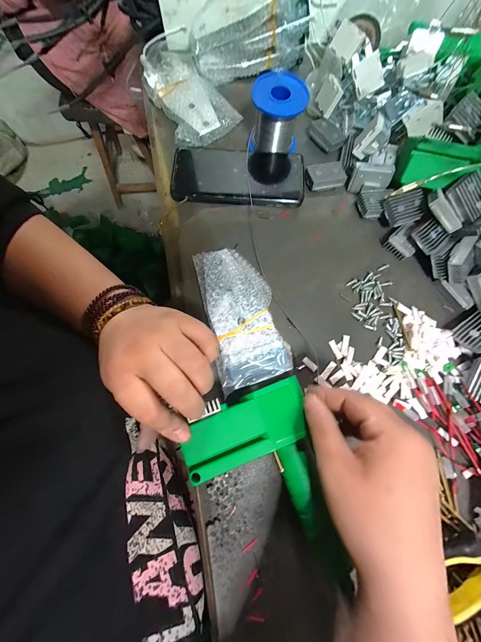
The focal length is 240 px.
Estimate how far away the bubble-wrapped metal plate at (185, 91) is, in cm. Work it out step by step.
Opposite edges: (143, 48), (218, 139)
True size ~ 15.3 cm
Size in pixels = sqrt((218 - 143)**2 + (139 - 48)**2) = 118 px
Depth = focal length * true size / size in pixels = 240 * 15.3 / 118 = 31.1 cm
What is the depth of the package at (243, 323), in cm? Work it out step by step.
Opposite edges: (224, 248), (258, 384)
True size ~ 15.0 cm
Size in pixels = sqrt((258 - 224)**2 + (384 - 248)**2) = 140 px
Depth = focal length * true size / size in pixels = 240 * 15.0 / 140 = 25.7 cm
